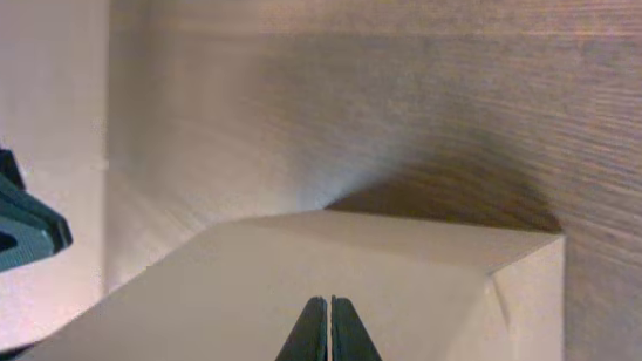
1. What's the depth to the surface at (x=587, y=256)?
0.191 metres
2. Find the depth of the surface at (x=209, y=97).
0.477 metres
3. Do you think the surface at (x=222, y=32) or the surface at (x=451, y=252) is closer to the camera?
The surface at (x=451, y=252)
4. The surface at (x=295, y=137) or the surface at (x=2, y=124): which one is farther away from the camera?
The surface at (x=2, y=124)
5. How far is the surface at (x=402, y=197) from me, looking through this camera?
0.273 metres
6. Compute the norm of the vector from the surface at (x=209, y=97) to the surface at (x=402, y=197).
0.307 metres
